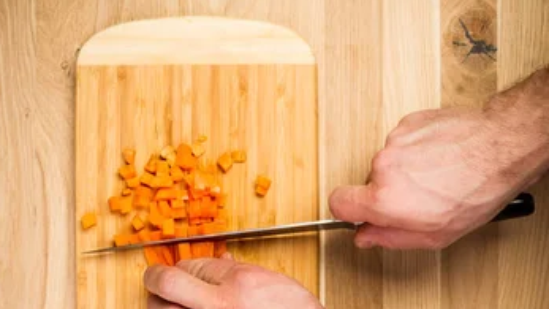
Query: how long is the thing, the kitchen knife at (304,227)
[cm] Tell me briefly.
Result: 34.8 cm.
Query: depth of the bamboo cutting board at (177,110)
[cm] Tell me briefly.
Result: Estimated at 79.9 cm.
